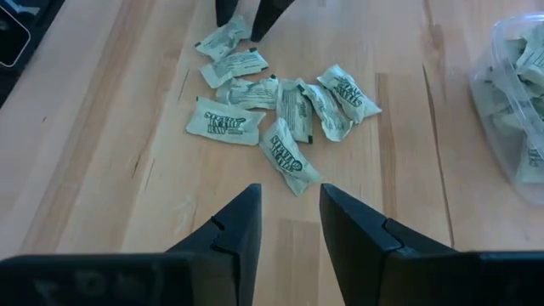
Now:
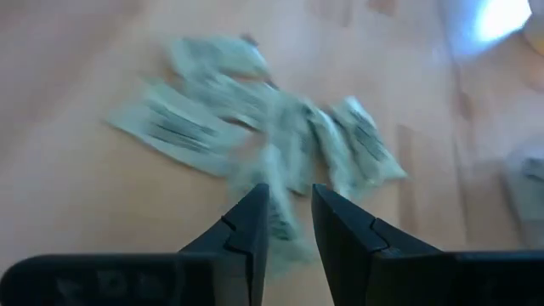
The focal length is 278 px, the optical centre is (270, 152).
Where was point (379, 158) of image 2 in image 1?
[356, 105]
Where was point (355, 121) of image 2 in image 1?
[338, 83]
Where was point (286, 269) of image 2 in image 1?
[305, 187]
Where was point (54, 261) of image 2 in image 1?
on the gripper
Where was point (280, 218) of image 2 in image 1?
[293, 159]
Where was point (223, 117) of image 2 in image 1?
[247, 108]
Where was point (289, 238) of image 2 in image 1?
[300, 169]
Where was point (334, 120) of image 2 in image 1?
[322, 87]
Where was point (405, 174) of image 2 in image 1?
[379, 110]
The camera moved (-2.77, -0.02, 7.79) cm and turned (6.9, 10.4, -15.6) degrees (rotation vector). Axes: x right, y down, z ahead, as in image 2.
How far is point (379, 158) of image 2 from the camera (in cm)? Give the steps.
Match in image 1: (356, 105)
Lens distortion: small
Corrected for the turn = (356, 105) rotated by (-6.9, -10.4, 15.6) degrees = (308, 157)
Disparity in x = 308 − 379 = -71 px
Pixels from centre = 308 − 270 = 38 px
Depth = (focal length × move right − pixels from centre × move ahead) / disparity = (278 × (-2.77) − 38 × 7.79) / (-71) = (-770.06 − 296.02) / (-71) = -1066.08 / (-71) = 15.0 cm
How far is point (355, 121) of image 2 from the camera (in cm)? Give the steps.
Match in image 1: (338, 83)
Lens distortion: small
Corrected for the turn = (338, 83) rotated by (-6.9, -10.4, 15.6) degrees = (297, 132)
Disparity in x = 297 − 355 = -58 px
Pixels from centre = 297 − 270 = 27 px
Depth = (focal length × move right − pixels from centre × move ahead) / disparity = (278 × (-2.77) − 27 × 7.79) / (-58) = (-770.06 − 210.33) / (-58) = -980.39 / (-58) = 16.9 cm
